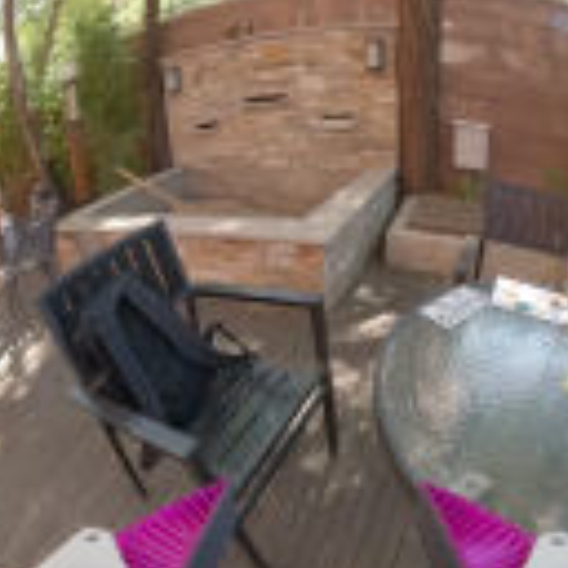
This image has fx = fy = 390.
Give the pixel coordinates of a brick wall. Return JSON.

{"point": [295, 95]}

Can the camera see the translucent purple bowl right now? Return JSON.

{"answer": false}

